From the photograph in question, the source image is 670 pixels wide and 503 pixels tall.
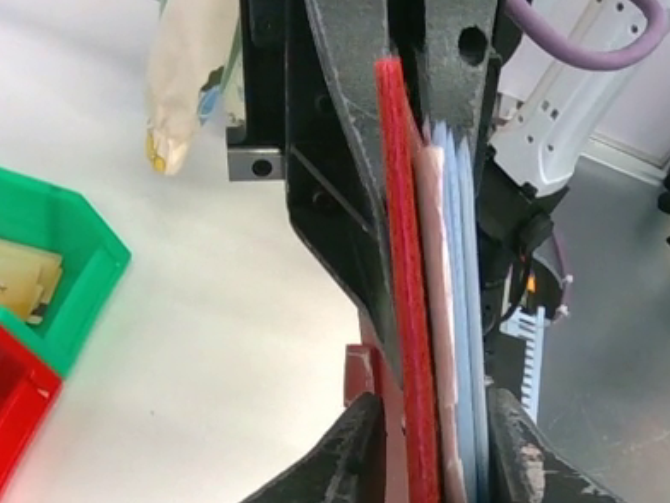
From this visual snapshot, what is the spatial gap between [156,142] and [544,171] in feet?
0.951

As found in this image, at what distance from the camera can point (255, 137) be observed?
0.225m

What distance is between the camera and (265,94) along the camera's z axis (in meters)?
0.214

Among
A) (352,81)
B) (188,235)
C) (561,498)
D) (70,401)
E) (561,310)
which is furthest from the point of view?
(561,310)

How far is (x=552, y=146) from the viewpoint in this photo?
56.9 cm

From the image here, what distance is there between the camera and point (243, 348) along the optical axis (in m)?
0.608

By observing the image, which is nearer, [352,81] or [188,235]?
[352,81]

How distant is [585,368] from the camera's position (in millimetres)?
684

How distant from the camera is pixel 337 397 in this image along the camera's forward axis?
60.0 centimetres

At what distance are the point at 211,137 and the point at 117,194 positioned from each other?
0.118 meters

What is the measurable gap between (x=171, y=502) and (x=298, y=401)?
12.3 centimetres

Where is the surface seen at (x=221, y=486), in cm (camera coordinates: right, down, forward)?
(-7.9, 16.8, 53.1)

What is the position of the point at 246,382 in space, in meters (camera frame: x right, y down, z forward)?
(-0.067, 0.103, 0.589)

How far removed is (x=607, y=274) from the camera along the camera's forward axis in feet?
2.551

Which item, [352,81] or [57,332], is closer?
[352,81]

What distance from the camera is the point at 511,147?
0.590 meters

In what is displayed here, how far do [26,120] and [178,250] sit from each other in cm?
18.6

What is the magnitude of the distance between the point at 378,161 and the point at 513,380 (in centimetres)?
52.4

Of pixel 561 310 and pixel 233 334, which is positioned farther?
pixel 561 310

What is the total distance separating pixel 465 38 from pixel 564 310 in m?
0.589

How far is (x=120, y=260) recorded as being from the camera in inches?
23.63

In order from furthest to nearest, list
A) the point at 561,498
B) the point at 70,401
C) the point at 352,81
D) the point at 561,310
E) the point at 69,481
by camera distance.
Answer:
the point at 561,310
the point at 70,401
the point at 69,481
the point at 352,81
the point at 561,498

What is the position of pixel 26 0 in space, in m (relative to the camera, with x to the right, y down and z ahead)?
(-0.301, -0.247, 0.805)
